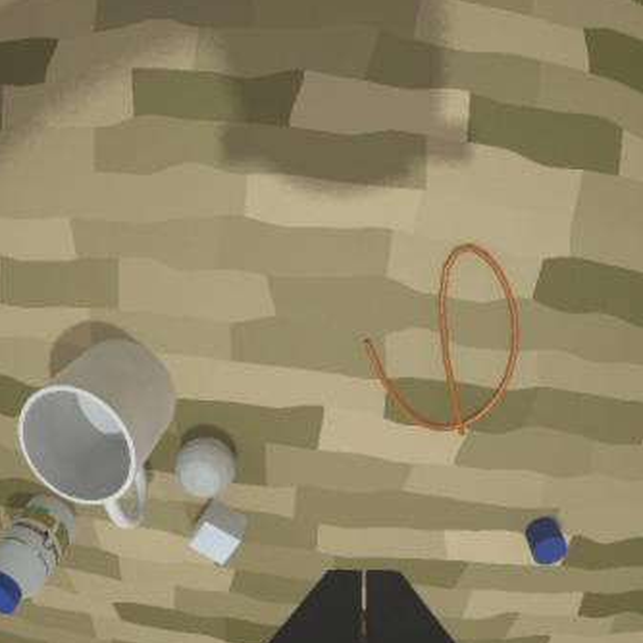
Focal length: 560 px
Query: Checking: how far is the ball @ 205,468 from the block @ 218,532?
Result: About 2.2 in
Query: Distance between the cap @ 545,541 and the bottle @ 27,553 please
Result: About 14.6 in
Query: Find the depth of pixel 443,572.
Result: About 15.3 in
